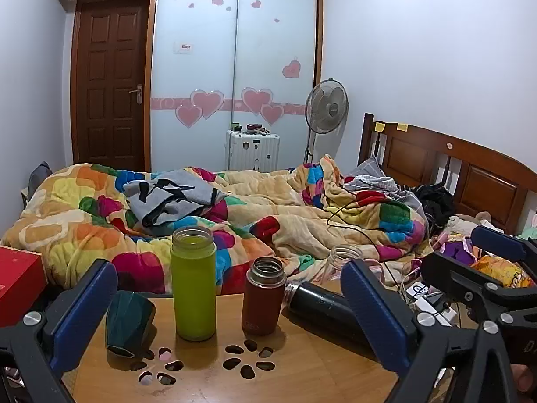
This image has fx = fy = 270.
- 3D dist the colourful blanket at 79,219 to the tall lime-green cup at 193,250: 561 millimetres.
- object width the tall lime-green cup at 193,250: 59 millimetres.
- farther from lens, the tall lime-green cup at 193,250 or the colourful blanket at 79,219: The colourful blanket.
